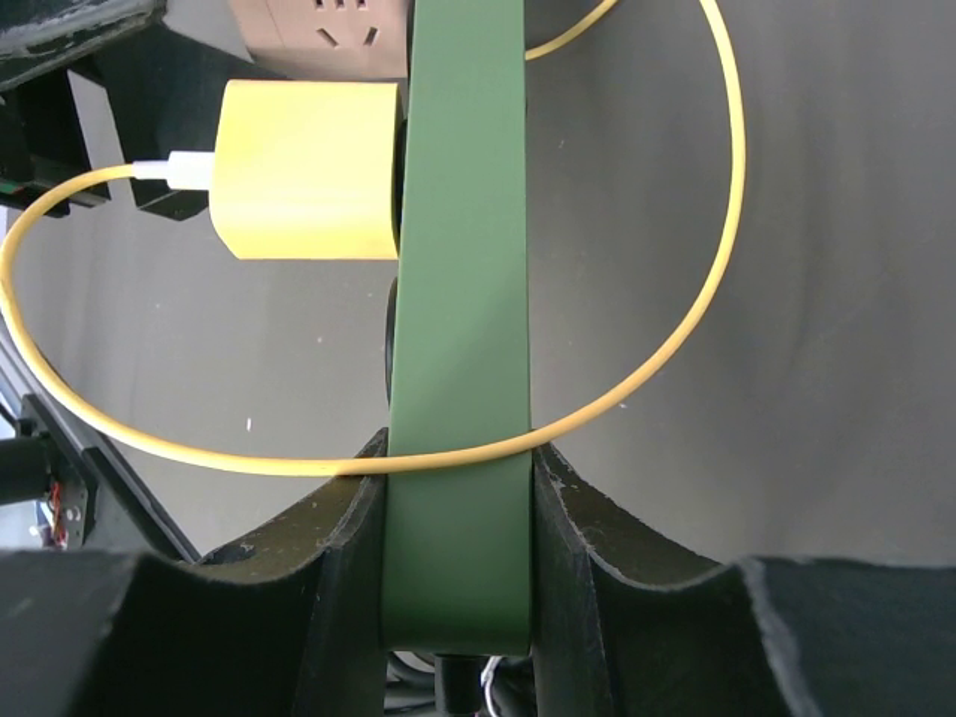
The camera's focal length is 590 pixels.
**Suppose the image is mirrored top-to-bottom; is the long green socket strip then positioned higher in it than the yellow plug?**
Yes.

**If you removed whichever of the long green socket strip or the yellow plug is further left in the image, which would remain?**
The long green socket strip.

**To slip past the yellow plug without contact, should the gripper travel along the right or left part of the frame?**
Right.

